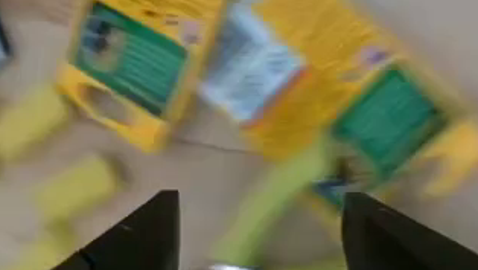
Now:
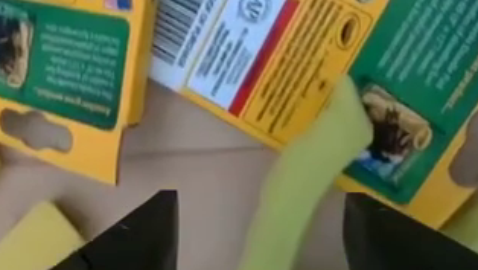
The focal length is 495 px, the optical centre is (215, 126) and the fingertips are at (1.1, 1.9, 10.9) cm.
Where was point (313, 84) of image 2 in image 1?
[305, 125]
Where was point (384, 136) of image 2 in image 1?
[345, 171]
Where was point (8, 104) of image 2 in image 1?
[90, 81]
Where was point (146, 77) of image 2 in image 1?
[194, 90]
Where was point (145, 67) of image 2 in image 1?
[195, 84]
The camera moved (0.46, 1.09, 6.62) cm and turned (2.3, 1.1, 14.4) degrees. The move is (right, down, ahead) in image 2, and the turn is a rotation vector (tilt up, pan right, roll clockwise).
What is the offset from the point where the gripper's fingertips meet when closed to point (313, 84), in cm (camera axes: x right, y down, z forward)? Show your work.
Match in image 1: (305, 125)
Lens distortion: small
With the camera's turn undone = (305, 125) rotated by (-2.3, -1.1, -14.4) degrees = (295, 124)
Parallax in y = 124 - 84 = 40 px
Pixels from centre = 124 - 126 = -2 px
Depth = (focal length · move down - pixels from centre · move ahead) / parallax = (495 · 1.09 - (-2) · 6.62) / 40 = (539.55 - (-13.24)) / 40 = 552.79 / 40 = 13.8 cm
Right of the camera = (x - centre x) · depth / focal length = (313 - 215) · 13.8 / 495 = 2.7 cm
Down from the camera = (y - centre y) · depth / focal length = (84 - 126) · 13.8 / 495 = -1.2 cm
From the fingertips = (right, down, depth) - fingertips = (2.7, -1.2, 13.8) - (1.1, 1.9, 10.9) = (1.6, -3.1, 2.9) cm
Would the fingertips close on that exact spot? no
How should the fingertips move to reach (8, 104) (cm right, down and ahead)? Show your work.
Match in image 1: (90, 81)
Lens distortion: small
With the camera's turn undone = (90, 81) rotated by (-2.3, -1.1, -14.4) degrees = (75, 134)
Parallax in x = 75 - 8 = 67 px
Pixels from centre = 75 - 215 = -140 px
Depth = (focal length · move right - pixels from centre · move ahead) / parallax = (495 · 0.46 - (-140) · 6.62) / 67 = (227.7 - (-926.8)) / 67 = 1154.5 / 67 = 17.2 cm
Right of the camera = (x - centre x) · depth / focal length = (8 - 215) · 17.2 / 495 = -7.2 cm
Down from the camera = (y - centre y) · depth / focal length = (104 - 126) · 17.2 / 495 = -0.8 cm
From the fingertips = (right, down, depth) - fingertips = (-7.2, -0.8, 17.2) - (1.1, 1.9, 10.9) = (-8.3, -2.7, 6.3) cm
Would the fingertips close on that exact spot? no
